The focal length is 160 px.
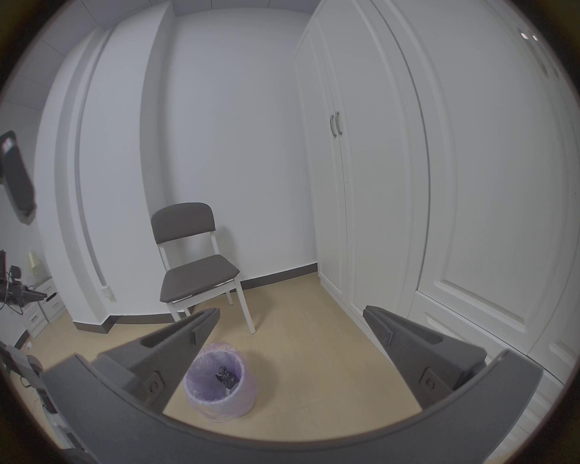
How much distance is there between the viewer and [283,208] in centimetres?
123.3

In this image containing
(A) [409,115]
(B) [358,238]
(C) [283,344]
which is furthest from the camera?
(C) [283,344]

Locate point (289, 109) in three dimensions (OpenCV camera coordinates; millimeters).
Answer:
(-2, -974, 1052)

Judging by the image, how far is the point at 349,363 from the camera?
22.37 inches

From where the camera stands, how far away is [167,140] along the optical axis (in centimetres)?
86.7

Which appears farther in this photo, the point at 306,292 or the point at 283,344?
the point at 306,292

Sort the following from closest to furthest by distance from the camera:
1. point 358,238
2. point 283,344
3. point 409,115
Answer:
point 409,115 < point 358,238 < point 283,344

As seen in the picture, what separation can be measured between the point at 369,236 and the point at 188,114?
1427 millimetres

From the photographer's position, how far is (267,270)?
1.32 m

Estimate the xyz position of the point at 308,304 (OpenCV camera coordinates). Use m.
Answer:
(0.134, 0.503, 1.037)

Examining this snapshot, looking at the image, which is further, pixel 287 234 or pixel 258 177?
pixel 287 234

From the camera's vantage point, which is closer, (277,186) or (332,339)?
(332,339)

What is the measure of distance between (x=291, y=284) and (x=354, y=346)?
732mm

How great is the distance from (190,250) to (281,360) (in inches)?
39.23

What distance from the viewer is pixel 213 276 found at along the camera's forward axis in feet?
2.22

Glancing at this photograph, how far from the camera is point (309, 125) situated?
84.6 centimetres

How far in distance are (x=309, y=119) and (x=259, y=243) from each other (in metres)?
0.95

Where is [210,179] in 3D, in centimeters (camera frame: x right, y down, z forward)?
(-58.1, -38.4, 103.3)

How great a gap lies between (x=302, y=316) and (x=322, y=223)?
2.009ft

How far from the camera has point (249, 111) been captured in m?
0.99

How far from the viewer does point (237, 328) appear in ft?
2.86

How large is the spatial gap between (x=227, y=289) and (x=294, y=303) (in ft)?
1.80

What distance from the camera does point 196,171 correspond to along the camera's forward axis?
990 millimetres
